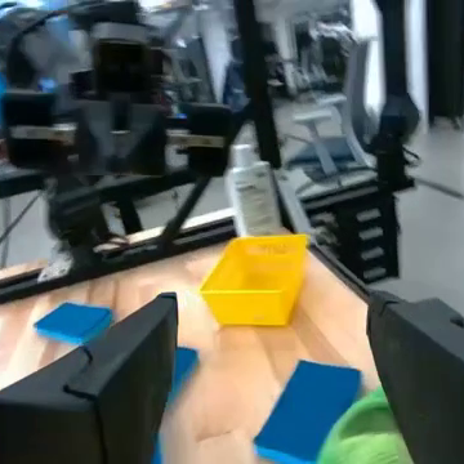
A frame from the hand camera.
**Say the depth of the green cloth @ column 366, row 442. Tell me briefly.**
Around 16.6 cm.

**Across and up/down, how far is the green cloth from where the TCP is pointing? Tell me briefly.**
4.2 cm right and 7.9 cm down, then it's aligned.

